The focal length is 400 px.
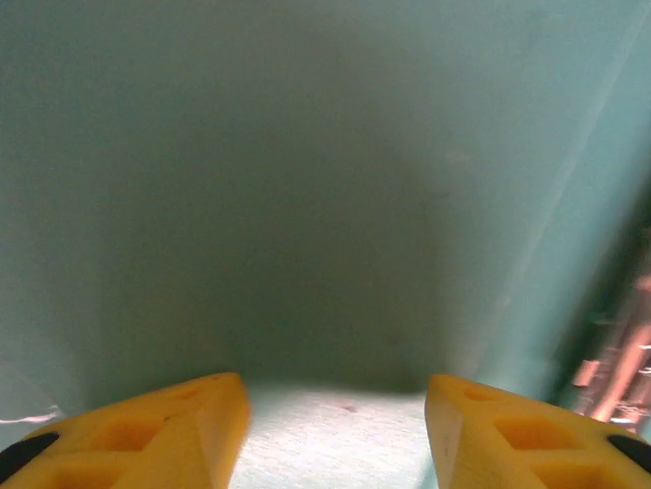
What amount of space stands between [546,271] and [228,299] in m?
0.075

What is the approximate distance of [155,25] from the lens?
2.79 inches

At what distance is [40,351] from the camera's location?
0.263 feet

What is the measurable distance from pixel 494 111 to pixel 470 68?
0.010 meters

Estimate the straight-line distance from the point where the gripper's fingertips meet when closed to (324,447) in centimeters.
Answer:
1.5

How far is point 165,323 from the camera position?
83mm

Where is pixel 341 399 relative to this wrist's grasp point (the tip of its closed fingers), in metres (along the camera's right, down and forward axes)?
(0.003, 0.002, 0.001)

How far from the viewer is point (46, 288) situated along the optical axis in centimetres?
7.8

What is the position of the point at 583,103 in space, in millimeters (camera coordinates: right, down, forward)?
(58, -32, 88)

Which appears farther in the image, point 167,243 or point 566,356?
point 566,356

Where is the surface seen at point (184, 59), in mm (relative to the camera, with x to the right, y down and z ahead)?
(-25, -34, 73)

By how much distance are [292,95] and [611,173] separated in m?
0.076

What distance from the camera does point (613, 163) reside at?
9.3cm

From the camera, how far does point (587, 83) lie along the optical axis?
0.087 m

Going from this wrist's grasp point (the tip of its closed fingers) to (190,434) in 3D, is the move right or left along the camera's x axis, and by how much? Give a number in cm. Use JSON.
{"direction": "left", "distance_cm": 2.4}

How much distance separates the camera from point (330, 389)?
0.093 m

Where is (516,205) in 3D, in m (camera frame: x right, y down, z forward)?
(0.044, -0.009, 0.091)

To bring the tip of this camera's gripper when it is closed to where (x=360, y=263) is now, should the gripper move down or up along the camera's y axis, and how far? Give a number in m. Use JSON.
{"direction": "up", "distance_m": 0.031}

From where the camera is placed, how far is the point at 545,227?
94mm

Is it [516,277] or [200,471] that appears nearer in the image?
[200,471]

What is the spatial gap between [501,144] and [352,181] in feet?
0.112

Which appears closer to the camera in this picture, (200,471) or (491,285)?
(200,471)

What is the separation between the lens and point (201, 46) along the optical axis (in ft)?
0.238

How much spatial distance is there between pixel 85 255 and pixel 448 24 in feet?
0.276
